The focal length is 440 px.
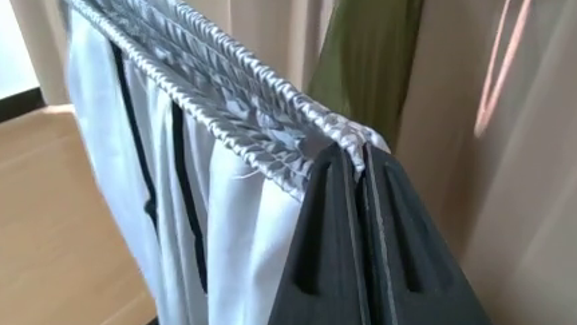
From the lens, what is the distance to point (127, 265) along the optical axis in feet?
3.977

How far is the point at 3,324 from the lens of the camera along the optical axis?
3.580ft

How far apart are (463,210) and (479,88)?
9.45 inches

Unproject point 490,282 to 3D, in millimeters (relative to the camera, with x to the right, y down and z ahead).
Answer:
(399, 237, 821)

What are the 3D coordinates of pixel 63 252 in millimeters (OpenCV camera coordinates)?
(-620, 250, 1249)

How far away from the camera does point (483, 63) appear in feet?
2.012

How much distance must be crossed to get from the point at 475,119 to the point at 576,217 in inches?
8.68

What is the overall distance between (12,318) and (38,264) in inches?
6.31

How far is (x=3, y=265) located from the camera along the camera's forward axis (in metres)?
1.223

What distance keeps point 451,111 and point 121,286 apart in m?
0.935

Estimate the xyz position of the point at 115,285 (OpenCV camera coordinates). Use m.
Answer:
(-0.447, 0.322, 1.163)

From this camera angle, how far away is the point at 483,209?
0.741 metres

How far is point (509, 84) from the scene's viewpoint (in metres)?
0.603

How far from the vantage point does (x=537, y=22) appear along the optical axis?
21.26 inches

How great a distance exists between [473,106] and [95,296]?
101.2 cm

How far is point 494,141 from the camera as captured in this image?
664mm

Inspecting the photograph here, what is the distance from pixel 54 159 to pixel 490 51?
142.2 cm

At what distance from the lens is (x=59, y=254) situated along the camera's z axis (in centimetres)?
124.1
